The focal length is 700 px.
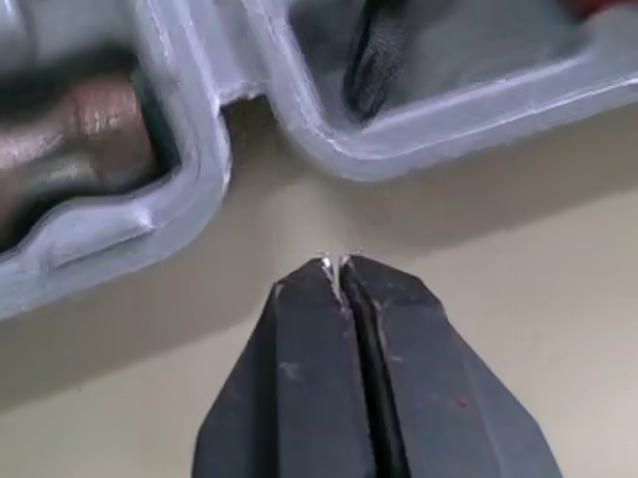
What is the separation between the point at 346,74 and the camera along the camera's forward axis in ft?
0.361

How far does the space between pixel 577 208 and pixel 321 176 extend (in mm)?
45

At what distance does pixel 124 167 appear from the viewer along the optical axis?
0.353 ft

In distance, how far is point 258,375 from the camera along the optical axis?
71 millimetres

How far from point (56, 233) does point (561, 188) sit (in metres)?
0.084

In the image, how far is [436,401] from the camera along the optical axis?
6.6 centimetres

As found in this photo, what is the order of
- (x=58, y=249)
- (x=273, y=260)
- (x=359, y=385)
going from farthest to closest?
(x=273, y=260), (x=58, y=249), (x=359, y=385)

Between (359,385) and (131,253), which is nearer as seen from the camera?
(359,385)

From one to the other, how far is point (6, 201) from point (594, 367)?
0.100m

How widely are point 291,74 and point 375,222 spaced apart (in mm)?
30

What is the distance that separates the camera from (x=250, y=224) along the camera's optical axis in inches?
4.70

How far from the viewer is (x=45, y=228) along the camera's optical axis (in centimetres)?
10.0

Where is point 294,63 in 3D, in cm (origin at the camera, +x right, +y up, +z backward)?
(-0.3, 2.6, -10.6)

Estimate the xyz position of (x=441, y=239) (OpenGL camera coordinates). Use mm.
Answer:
(21, 0, -121)

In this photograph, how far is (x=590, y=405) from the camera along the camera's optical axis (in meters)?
0.123

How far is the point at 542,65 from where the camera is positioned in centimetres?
11.4

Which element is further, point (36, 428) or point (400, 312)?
point (36, 428)

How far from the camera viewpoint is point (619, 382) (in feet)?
0.405

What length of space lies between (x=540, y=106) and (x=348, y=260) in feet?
0.138

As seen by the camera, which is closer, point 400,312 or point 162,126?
point 400,312

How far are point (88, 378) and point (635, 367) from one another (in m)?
0.093

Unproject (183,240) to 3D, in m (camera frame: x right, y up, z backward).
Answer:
(-0.020, 0.000, -0.104)

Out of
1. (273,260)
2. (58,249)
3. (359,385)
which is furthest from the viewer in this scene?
(273,260)
